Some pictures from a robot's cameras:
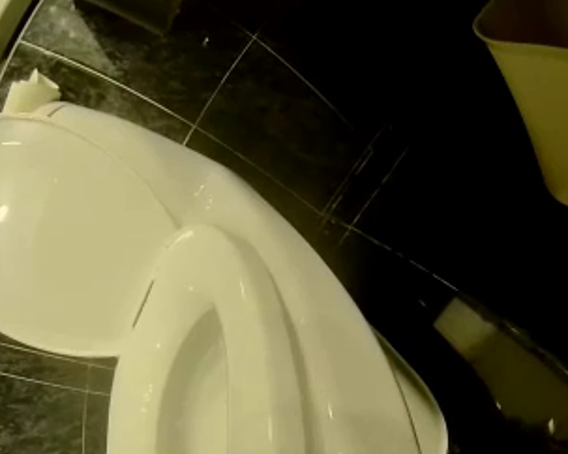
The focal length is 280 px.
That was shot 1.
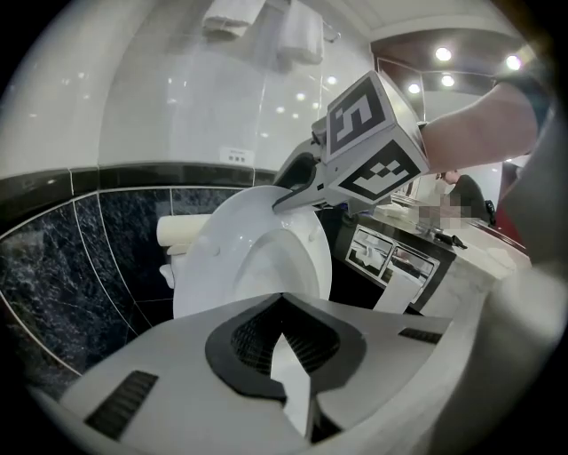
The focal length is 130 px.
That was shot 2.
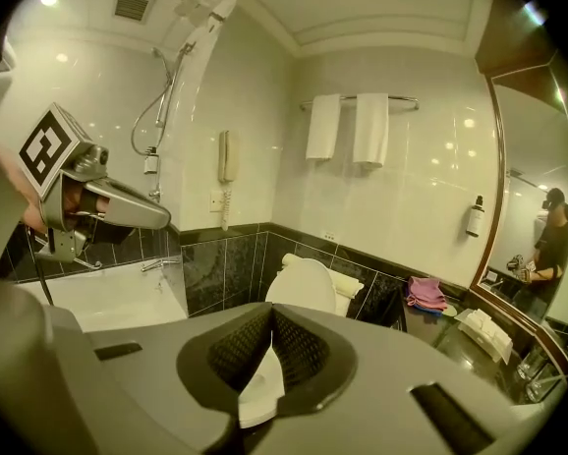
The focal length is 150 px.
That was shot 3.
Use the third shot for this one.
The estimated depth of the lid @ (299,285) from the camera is sixty-five centimetres.
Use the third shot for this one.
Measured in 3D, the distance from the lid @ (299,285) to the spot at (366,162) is sixty centimetres.
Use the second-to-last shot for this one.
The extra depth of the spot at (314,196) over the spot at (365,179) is seven centimetres.
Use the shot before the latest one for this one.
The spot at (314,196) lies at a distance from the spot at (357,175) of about seven centimetres.
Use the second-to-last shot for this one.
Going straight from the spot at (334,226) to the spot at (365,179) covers fifty-one centimetres.
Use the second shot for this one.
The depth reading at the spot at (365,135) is six centimetres.
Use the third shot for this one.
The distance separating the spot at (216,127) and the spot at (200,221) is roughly forty-one centimetres.
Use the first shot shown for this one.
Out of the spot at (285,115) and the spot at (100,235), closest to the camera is the spot at (100,235).
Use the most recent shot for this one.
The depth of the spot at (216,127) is fifty-one centimetres.
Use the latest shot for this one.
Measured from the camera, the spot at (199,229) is fifty-eight centimetres away.
